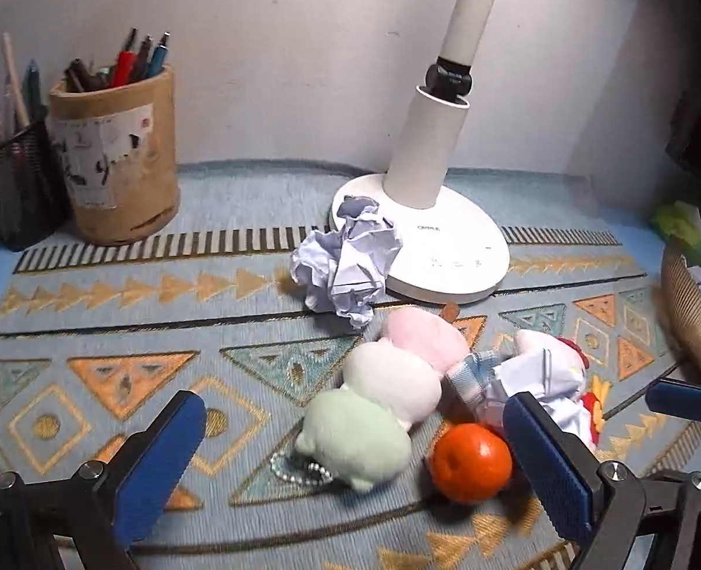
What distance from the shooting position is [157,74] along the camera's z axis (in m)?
0.184

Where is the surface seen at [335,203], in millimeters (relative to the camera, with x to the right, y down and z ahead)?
(-12, -67, 286)

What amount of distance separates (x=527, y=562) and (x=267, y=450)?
6.10 inches

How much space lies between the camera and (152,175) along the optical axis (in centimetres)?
21.7

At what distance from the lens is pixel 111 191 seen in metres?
0.199

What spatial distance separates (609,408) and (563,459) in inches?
8.33

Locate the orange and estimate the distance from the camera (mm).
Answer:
(470, 461), 135 mm

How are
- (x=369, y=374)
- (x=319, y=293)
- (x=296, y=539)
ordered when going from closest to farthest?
1. (x=296, y=539)
2. (x=369, y=374)
3. (x=319, y=293)

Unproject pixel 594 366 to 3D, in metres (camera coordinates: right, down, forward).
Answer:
(0.200, 0.066, 0.240)

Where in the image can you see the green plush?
(354, 437)

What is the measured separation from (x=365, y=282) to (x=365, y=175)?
187 millimetres

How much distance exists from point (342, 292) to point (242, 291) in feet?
0.237

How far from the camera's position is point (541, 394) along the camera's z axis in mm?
137

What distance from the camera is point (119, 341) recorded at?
0.181 m

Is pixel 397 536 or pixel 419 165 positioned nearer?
pixel 397 536

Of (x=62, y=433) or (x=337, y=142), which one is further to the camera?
(x=337, y=142)

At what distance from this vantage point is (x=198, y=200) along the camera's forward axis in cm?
28.3

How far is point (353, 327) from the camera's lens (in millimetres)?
208

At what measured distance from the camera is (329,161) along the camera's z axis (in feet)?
1.110
